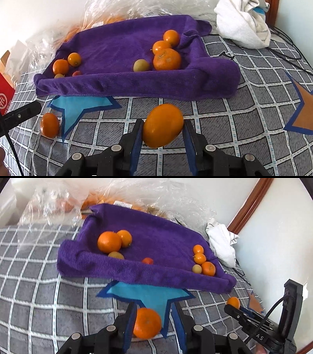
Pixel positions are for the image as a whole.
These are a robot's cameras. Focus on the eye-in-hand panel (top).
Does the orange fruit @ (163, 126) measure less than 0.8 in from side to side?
No
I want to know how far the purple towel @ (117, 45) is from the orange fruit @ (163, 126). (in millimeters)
Approx. 247 mm
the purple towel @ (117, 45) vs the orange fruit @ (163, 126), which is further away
The purple towel
